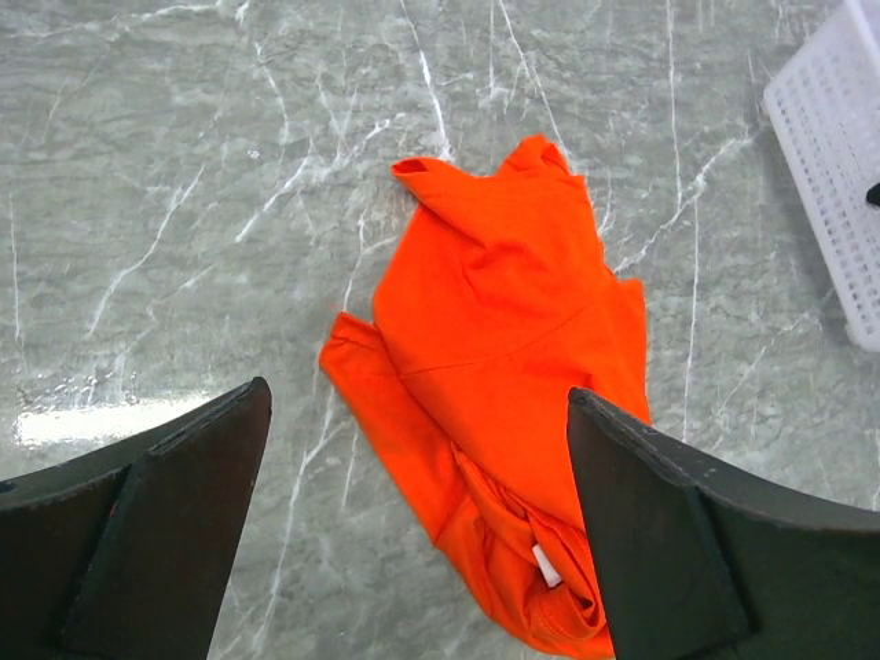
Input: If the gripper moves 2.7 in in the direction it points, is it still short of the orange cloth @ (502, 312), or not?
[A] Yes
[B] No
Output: [A] Yes
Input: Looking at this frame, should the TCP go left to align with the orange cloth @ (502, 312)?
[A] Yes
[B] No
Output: [B] No
